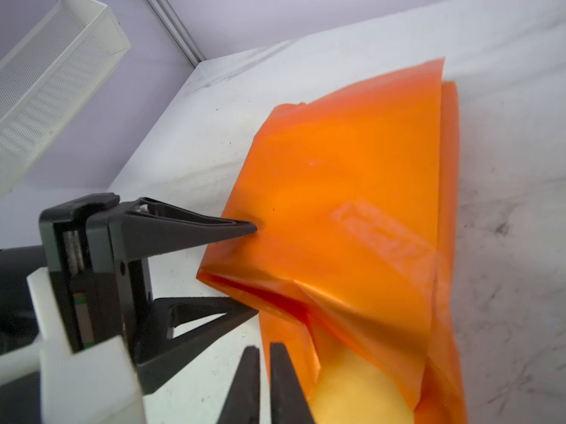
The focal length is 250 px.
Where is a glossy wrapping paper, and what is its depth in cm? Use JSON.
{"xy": [345, 191], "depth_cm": 14.5}
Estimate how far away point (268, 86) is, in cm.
40.4
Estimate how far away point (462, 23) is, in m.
0.265
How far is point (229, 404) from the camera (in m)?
0.067
